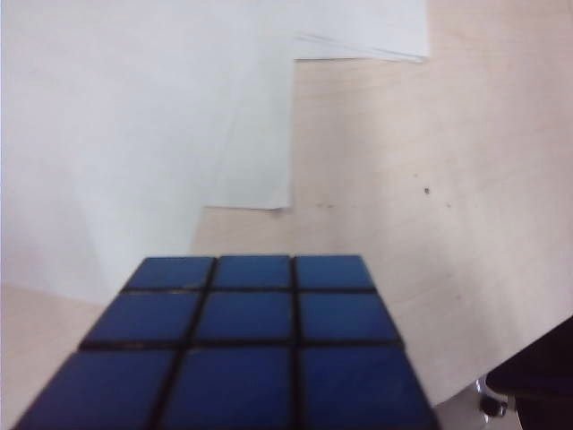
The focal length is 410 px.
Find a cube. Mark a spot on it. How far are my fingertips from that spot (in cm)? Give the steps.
Where the fingertips would meet: at (254, 379), depth: about 9.5 cm
Cube: at (227, 387), depth: about 6.4 cm
Forward = object depth - fingertip depth = 6.4 - 9.5 = -3.1 cm
Right of the fingertips: about -0.1 cm
Down from the fingertips: about -1.1 cm
Straight-line distance = sqrt(forward^2 + right^2 + down^2) = sqrt((-3.1)^2 + (-0.1)^2 + (-1.1)^2) = 3.3 cm
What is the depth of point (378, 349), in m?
0.07
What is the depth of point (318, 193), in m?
0.26
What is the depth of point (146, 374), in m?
0.07
